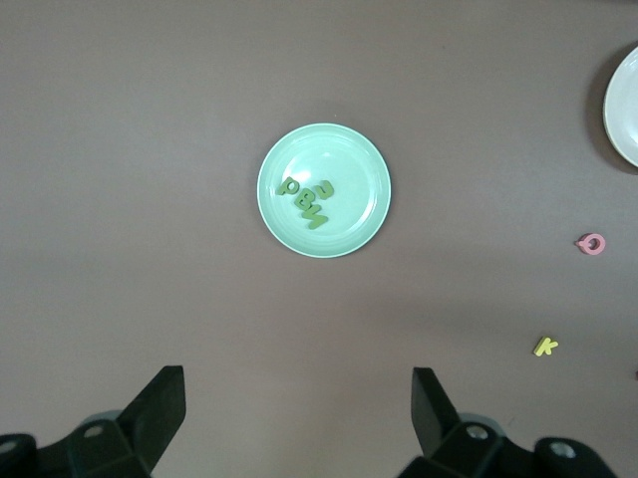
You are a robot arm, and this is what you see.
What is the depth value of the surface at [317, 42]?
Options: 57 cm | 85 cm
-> 57 cm
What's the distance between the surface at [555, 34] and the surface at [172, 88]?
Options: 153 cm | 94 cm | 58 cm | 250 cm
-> 58 cm
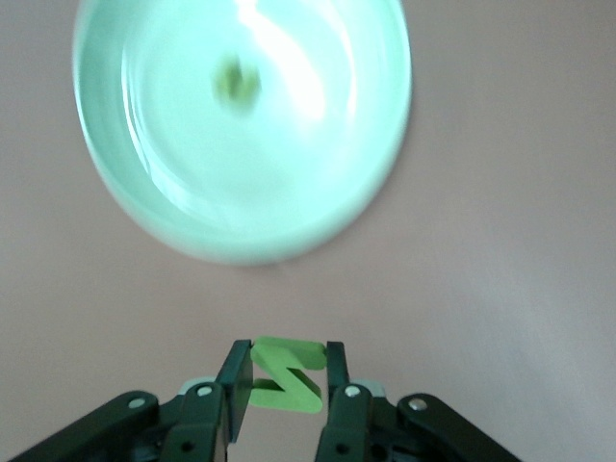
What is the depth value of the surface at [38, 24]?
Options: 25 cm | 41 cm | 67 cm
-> 25 cm
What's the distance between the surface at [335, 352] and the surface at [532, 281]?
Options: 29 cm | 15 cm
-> 15 cm
